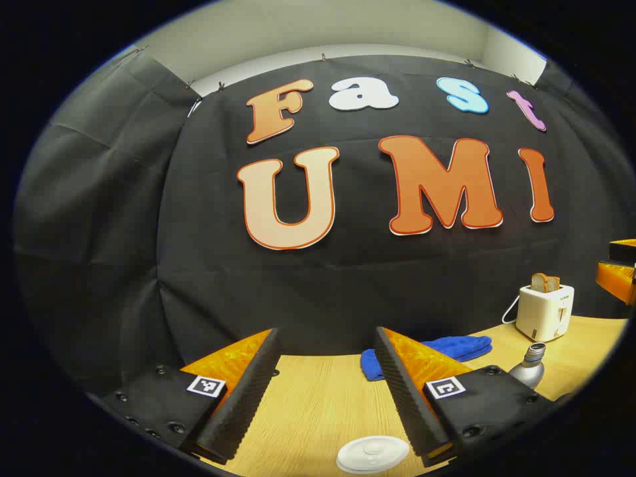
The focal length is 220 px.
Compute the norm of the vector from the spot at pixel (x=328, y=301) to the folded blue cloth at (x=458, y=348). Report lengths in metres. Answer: 0.395
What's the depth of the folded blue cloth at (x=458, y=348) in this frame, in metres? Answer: 0.392
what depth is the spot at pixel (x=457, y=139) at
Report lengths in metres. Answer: 0.483
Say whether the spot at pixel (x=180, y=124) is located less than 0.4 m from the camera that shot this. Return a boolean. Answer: False
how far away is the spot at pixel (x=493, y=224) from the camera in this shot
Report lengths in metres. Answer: 0.454
